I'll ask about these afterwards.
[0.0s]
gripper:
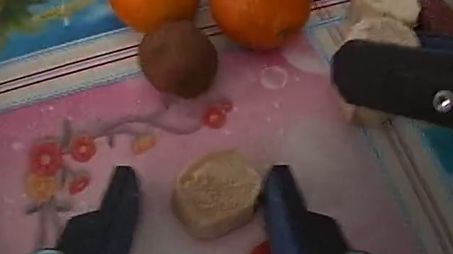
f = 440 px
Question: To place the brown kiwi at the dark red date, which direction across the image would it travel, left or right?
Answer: Right

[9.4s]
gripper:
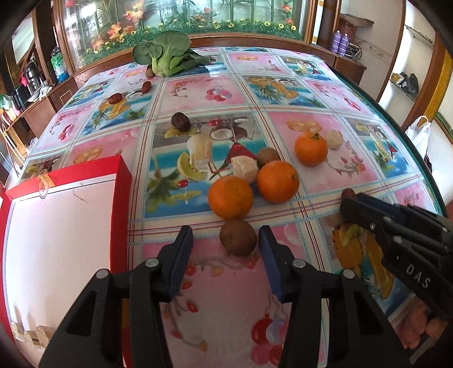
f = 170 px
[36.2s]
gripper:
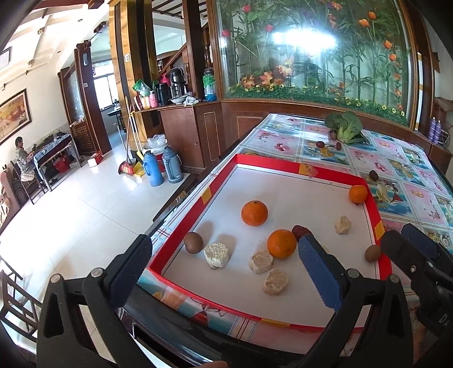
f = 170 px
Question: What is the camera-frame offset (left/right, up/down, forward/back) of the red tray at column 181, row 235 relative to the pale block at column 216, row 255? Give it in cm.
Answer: Left: 4.4 cm, up: 1.3 cm, forward: 3.0 cm

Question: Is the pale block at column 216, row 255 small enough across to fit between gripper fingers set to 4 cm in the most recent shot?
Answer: Yes

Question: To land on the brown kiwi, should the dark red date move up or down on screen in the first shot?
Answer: Down

